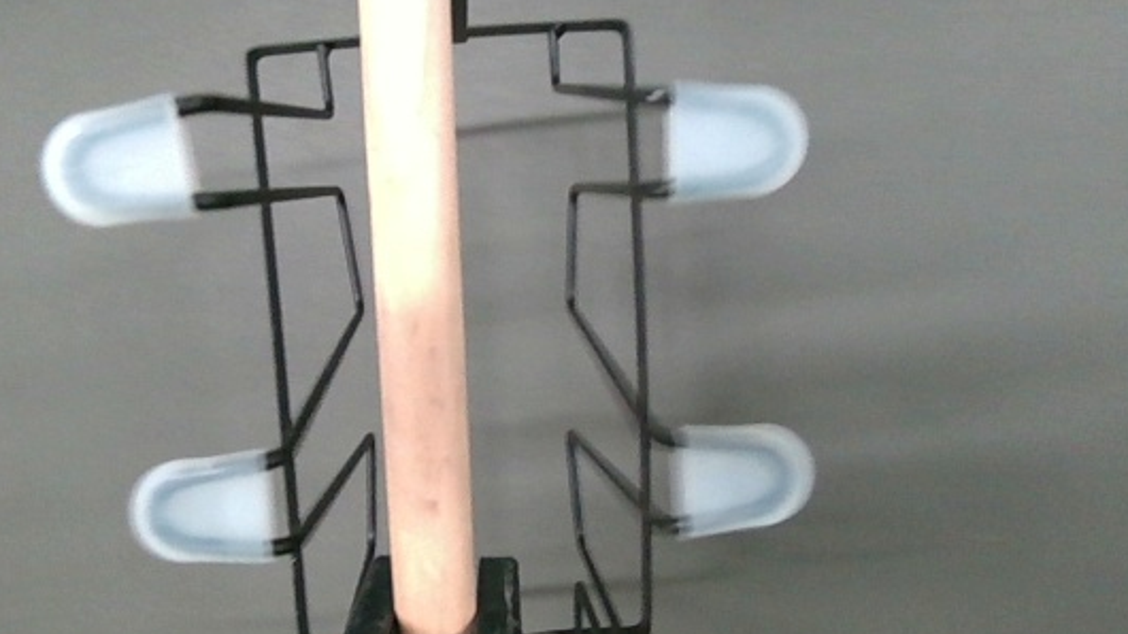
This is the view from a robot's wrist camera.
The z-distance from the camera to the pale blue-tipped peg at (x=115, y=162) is 0.147 metres.
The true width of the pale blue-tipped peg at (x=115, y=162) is 0.028 metres.
